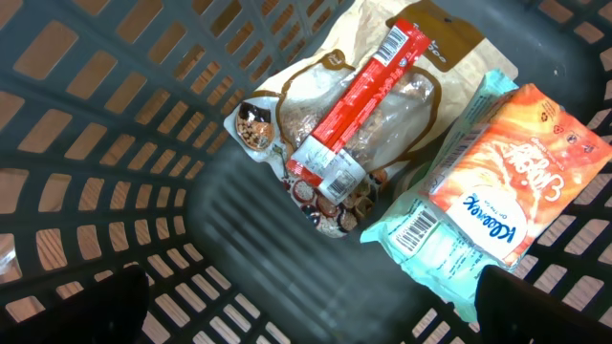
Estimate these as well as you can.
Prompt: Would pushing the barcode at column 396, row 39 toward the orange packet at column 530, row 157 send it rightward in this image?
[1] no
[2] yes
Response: 2

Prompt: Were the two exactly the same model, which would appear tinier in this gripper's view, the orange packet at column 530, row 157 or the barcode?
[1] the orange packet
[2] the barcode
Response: 2

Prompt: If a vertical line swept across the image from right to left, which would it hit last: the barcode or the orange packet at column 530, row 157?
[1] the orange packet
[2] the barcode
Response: 2

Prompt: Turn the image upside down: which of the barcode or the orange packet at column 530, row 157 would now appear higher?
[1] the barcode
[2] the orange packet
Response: 2

